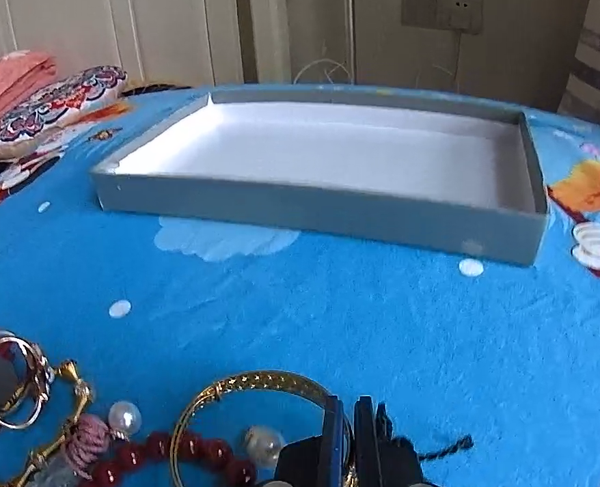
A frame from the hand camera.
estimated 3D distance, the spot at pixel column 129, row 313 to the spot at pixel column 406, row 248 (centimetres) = 15.1
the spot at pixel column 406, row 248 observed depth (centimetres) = 22.2
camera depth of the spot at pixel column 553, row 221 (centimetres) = 23.3
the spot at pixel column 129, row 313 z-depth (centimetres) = 20.6
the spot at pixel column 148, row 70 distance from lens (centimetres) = 109.6
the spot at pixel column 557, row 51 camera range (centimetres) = 73.3
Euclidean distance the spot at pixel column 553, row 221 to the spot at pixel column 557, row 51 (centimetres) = 76.3
